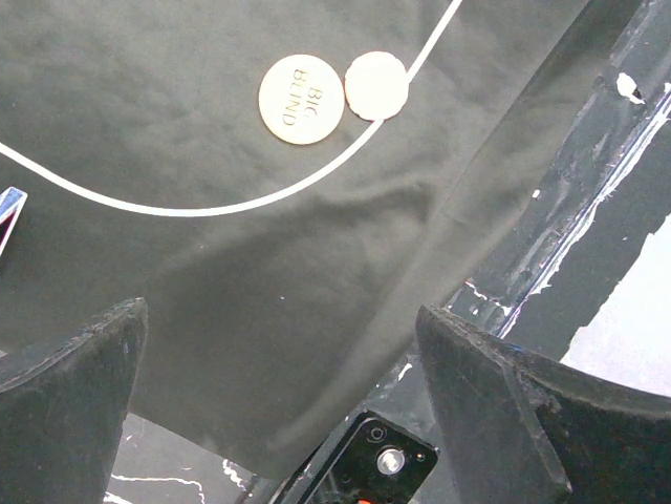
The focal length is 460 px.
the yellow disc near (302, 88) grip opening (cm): 5
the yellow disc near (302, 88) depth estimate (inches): 10
